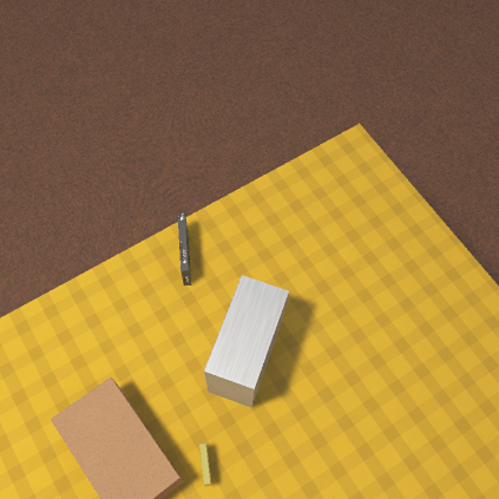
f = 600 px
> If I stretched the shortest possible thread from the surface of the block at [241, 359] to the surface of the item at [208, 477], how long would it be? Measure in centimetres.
about 7.0cm
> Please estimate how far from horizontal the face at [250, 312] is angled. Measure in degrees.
about 0 deg
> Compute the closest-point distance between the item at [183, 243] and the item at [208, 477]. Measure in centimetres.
about 24.1cm
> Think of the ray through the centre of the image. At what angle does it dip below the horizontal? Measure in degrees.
about 65 deg
